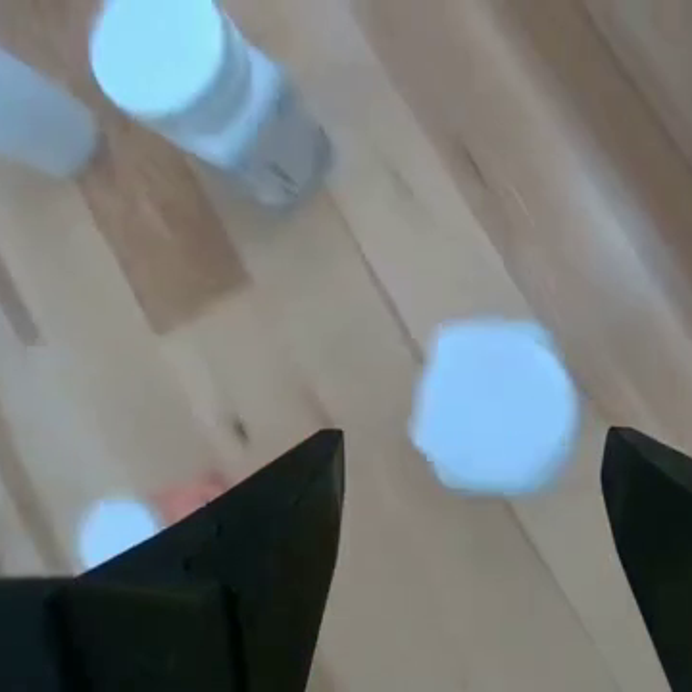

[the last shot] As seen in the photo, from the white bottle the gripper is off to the right.
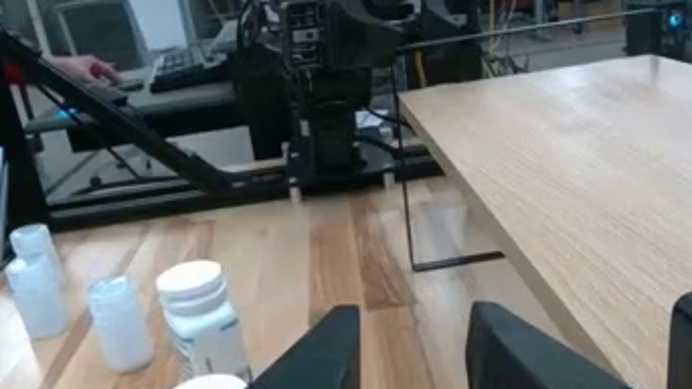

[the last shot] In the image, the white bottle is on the left.
